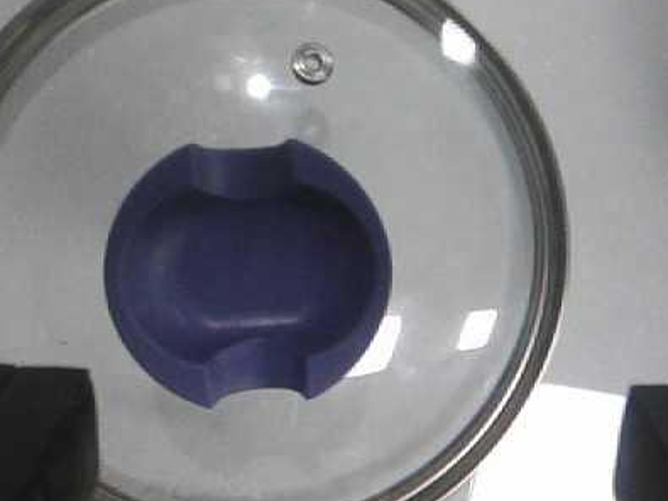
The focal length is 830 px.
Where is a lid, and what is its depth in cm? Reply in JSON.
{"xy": [242, 181], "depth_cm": 18.2}
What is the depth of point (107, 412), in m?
0.235
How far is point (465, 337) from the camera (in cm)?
24.5
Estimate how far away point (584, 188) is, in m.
0.246
